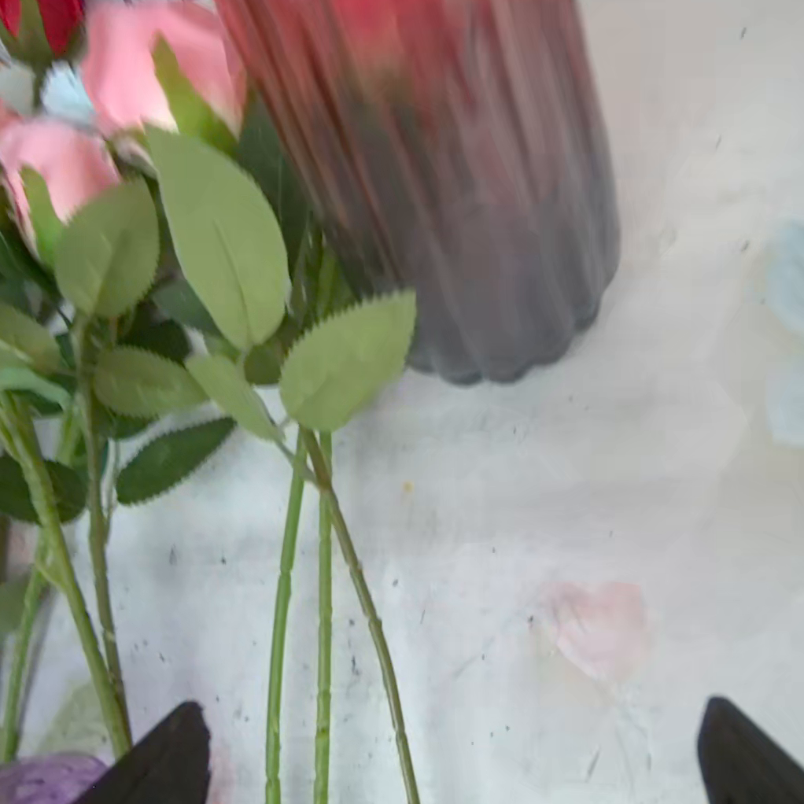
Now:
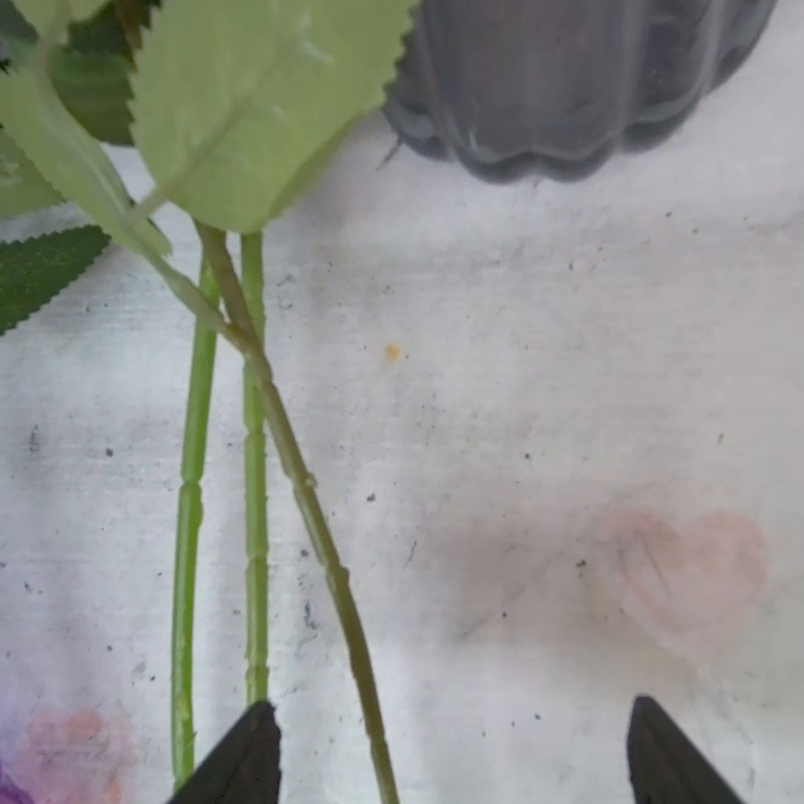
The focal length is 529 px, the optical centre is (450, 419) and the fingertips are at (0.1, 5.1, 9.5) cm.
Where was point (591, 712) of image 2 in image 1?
[542, 722]
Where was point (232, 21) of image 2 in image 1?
[328, 347]
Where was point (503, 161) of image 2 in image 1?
[465, 377]
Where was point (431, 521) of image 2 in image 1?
[434, 596]
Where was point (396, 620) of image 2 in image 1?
[412, 665]
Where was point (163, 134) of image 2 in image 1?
[293, 392]
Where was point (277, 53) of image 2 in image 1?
[347, 358]
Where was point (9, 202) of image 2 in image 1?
[174, 405]
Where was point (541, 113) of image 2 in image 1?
[484, 355]
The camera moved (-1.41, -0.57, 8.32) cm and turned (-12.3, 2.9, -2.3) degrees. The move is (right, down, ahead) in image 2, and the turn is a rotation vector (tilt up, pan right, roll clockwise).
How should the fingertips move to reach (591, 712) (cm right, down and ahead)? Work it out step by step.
Match in image 1: (542, 722)
Lens distortion: small
Without the rotation = (542, 722) rotated by (12.3, -2.9, 2.3) degrees = (499, 587)
Disparity in y = 587 - 712 = -125 px
Pixels from centre = 587 - 419 = 168 px
Depth = (focal length * move down - pixels from centre * move ahead) / disparity = (529 * (-0.57) - 168 * 8.32) / (-125) = (-301.53 - 1397.76) / (-125) = -1699.29 / (-125) = 13.6 cm
Right of the camera: about 3.6 cm
Down from the camera: about 7.0 cm
Offset = (right, down, depth) - fingertips = (3.6, 7.0, 13.6) - (0.1, 5.1, 9.5) = (3.5, 1.9, 4.1) cm
If I closed now, would that point be between the fingertips? no
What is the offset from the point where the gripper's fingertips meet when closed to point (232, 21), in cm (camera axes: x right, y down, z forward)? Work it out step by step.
Match in image 1: (328, 347)
Lens distortion: small
Without the rotation = (328, 347) rotated by (12.3, -2.9, 2.3) degrees = (297, 218)
Disparity in y = 218 - 21 = 197 px
Pixels from centre = 218 - 419 = -201 px
Depth = (focal length * move down - pixels from centre * move ahead) / disparity = (529 * (-0.57) - (-201) * 8.32) / 197 = (-301.53 - (-1672.32)) / 197 = 1370.79 / 197 = 7.0 cm
Right of the camera: about -2.9 cm
Down from the camera: about -4.9 cm
Offset = (right, down, depth) - fingertips = (-2.9, -4.9, 7.0) - (0.1, 5.1, 9.5) = (-3.0, -10.0, -2.5) cm
If I closed now, would that point be between the fingertips? no
